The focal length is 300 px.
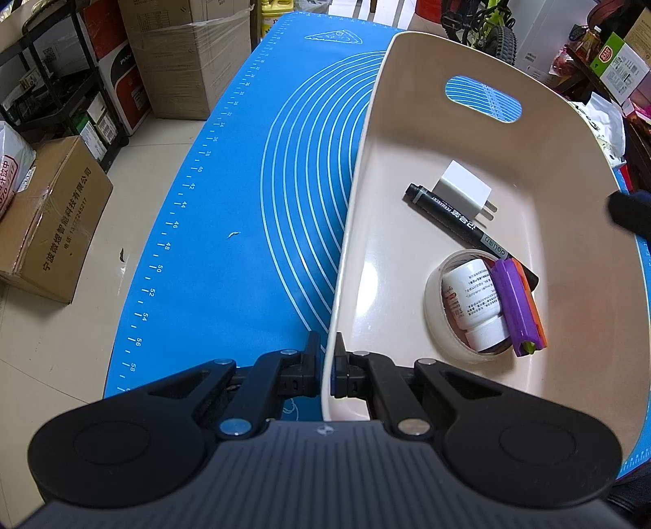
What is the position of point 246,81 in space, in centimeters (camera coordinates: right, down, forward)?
(-9.5, -22.0, 30.5)

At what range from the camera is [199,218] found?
0.231 meters

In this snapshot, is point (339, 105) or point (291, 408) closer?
point (291, 408)

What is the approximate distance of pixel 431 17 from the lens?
1423mm

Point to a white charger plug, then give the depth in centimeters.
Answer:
(463,189), 23.7 centimeters

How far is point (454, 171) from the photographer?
0.797ft

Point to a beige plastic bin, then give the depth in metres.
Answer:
[468,134], 0.256 metres

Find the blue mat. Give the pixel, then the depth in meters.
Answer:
[244, 183], 0.248 meters

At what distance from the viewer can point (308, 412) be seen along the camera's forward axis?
0.593ft

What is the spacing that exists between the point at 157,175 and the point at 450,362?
2.927 feet

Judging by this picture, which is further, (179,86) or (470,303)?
(179,86)

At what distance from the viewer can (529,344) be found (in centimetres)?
16.7

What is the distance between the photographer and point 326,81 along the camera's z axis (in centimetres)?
31.5

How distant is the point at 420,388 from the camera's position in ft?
0.272

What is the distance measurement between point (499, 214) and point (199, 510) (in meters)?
0.308

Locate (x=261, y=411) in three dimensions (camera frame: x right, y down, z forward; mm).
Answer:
(-16, 34, 65)

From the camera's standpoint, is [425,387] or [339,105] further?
[339,105]

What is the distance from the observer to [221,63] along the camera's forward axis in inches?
30.10

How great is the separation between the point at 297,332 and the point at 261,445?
0.153 m

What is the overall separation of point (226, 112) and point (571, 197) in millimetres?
351

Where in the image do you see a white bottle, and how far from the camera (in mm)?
[474, 305], 185 mm

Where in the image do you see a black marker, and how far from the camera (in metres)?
(468,226), 0.231 metres
